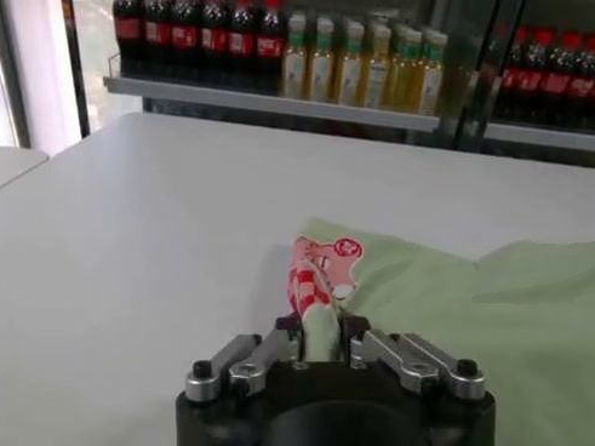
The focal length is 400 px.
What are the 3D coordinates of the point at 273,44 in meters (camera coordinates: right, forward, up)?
(-0.062, 1.014, 0.454)

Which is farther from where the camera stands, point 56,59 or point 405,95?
point 56,59

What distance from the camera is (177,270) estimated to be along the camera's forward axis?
27.4 cm

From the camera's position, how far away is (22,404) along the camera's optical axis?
17.9 cm

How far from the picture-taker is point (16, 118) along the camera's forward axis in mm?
1758

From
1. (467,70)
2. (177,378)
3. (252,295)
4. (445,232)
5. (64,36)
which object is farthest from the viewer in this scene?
(64,36)

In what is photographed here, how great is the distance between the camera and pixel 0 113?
178.9 cm

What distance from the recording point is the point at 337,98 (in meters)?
1.073

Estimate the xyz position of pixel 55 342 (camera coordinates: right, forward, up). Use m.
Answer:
(-0.129, 0.210, -0.064)

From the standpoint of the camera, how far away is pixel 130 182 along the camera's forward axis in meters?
0.379

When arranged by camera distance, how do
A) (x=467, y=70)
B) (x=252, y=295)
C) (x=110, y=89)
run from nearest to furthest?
(x=252, y=295), (x=467, y=70), (x=110, y=89)

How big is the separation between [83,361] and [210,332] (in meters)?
0.066

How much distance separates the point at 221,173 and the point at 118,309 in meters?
0.214

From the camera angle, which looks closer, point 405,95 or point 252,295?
point 252,295

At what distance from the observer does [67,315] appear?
0.227m

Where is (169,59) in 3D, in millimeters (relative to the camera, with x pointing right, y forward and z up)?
(-337, 1045, 427)

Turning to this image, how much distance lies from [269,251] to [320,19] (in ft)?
3.028

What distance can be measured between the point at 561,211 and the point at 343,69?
73.2 centimetres

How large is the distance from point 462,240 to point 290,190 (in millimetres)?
171

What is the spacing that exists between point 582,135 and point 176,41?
1116 mm

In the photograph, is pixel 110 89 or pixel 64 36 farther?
pixel 64 36

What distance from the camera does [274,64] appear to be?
1043 mm

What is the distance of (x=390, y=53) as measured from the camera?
1054 millimetres
